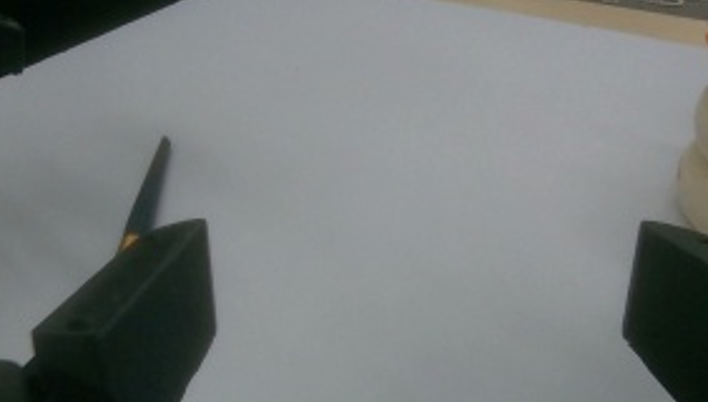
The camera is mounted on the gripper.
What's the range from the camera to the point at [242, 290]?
Its depth is about 260 millimeters.
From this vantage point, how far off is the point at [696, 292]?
80 millimeters.
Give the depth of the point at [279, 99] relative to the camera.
It's 397 millimeters away.
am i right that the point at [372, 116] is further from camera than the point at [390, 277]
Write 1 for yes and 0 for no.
1
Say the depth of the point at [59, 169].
Its depth is about 360 millimeters.
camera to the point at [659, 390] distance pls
It's about 194 millimeters away.
